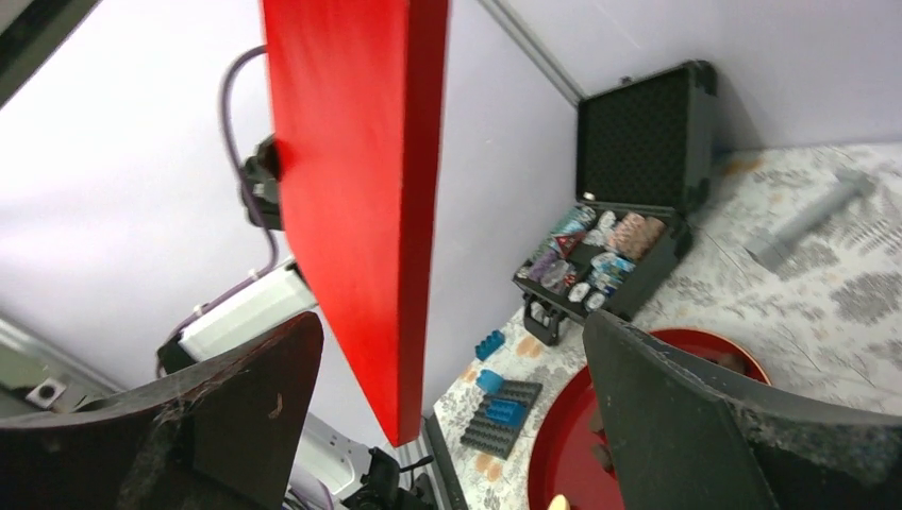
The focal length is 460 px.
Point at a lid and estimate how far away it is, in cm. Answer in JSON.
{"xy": [637, 119], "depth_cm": 76.3}
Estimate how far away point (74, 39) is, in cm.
74.5
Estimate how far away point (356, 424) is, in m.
0.976
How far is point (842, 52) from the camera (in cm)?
49.6
